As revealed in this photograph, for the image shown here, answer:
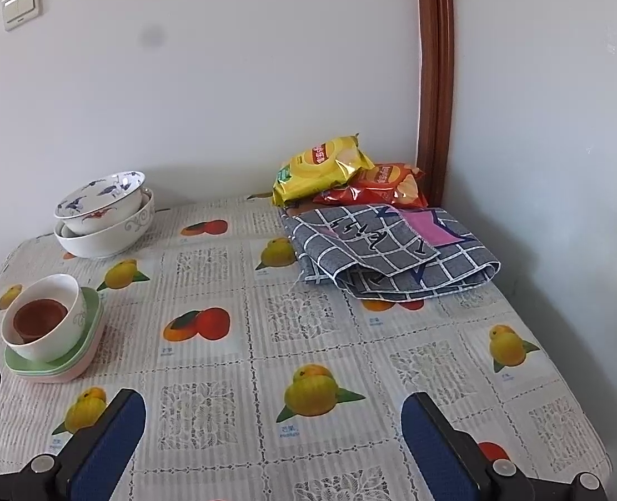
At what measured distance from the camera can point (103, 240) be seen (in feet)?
1.540

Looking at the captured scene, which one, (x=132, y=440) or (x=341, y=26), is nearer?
(x=132, y=440)

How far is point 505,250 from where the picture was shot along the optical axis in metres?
0.577

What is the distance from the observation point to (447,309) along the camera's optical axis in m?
0.410

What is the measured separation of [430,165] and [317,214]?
1.232 ft

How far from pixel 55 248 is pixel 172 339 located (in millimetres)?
414

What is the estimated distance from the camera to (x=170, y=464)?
24.1 centimetres

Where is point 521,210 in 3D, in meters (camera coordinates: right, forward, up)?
(0.378, 0.521, 0.083)

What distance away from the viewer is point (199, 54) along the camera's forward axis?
1.792 feet

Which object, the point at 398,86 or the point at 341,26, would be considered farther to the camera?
the point at 398,86

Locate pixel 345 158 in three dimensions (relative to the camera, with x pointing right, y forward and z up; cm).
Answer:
(6.3, 56.1, 15.5)

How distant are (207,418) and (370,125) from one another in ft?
2.111

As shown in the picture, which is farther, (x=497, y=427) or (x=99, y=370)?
(x=99, y=370)

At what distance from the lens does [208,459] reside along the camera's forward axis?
0.250 m

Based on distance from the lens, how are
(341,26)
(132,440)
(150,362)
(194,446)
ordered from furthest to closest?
(341,26) > (150,362) > (194,446) > (132,440)

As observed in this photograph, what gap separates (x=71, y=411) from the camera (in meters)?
0.275

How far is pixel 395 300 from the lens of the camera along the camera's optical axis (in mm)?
412

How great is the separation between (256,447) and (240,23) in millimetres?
668

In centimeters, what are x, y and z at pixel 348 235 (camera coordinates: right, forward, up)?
(5.7, 48.7, 2.1)

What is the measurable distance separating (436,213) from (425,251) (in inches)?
4.49

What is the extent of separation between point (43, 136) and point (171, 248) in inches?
15.60

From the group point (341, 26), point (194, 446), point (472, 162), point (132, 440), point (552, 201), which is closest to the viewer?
point (132, 440)

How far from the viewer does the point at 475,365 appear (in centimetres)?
33.7
